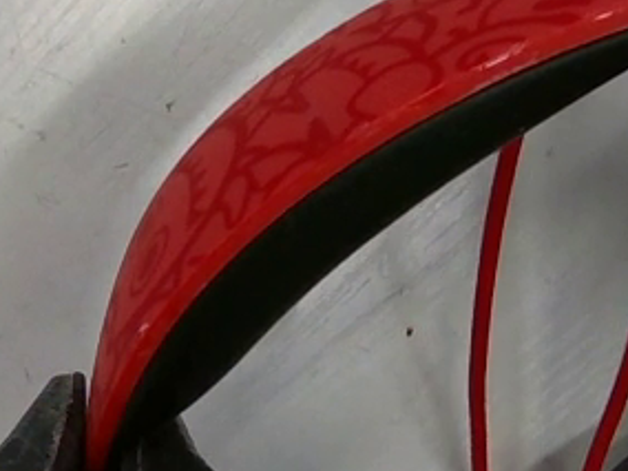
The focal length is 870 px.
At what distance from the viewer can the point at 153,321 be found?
0.327ft

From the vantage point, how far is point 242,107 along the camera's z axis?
4.24 inches

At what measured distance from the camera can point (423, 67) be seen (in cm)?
9.5

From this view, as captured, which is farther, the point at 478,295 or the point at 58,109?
the point at 478,295

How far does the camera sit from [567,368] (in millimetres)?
190

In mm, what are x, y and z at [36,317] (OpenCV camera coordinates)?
(-54, 16, 164)

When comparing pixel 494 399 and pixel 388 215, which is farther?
pixel 494 399

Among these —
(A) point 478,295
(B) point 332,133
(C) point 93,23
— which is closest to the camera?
(B) point 332,133

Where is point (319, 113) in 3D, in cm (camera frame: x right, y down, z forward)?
(0.0, -1.3, 9.8)

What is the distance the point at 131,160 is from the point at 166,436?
0.068m

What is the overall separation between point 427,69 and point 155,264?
0.123ft

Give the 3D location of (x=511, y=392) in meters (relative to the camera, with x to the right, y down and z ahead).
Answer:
(0.040, 0.033, 0.188)

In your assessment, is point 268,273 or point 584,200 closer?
point 268,273

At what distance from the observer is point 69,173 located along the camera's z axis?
0.527 ft

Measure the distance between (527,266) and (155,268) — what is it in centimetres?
10.1

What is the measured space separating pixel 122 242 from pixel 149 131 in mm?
22

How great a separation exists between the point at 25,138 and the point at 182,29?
35mm

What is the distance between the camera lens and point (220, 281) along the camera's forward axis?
0.321 ft

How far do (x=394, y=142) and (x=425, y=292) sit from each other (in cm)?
9.0

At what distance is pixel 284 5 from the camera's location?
0.164 m

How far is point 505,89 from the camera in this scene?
0.309 ft

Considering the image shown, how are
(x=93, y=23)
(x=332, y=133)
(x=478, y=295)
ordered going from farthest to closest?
(x=478, y=295) → (x=93, y=23) → (x=332, y=133)

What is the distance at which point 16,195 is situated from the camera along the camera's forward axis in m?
0.159
